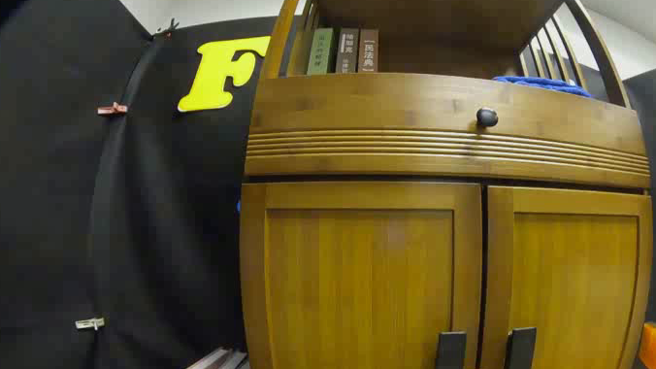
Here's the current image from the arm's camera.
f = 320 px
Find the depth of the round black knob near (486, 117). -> roughly 31.4 centimetres
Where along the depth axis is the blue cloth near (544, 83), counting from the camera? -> roughly 40.7 centimetres
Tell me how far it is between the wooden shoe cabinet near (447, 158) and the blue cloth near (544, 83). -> roughly 28.9 centimetres
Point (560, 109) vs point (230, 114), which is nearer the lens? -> point (560, 109)
